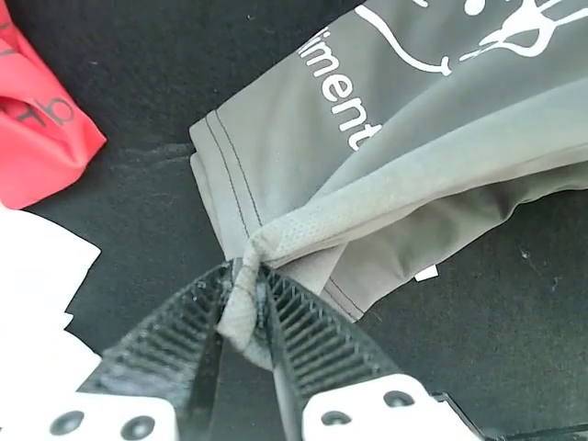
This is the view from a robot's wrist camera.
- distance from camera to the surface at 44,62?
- 23.7 cm or so.
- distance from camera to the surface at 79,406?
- 7.2 cm or so.
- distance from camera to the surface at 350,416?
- 7.2 cm or so.
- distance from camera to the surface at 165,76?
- 23.5 cm or so.
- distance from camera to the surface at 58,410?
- 7.1 cm or so.
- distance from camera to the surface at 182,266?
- 25.8 cm or so.
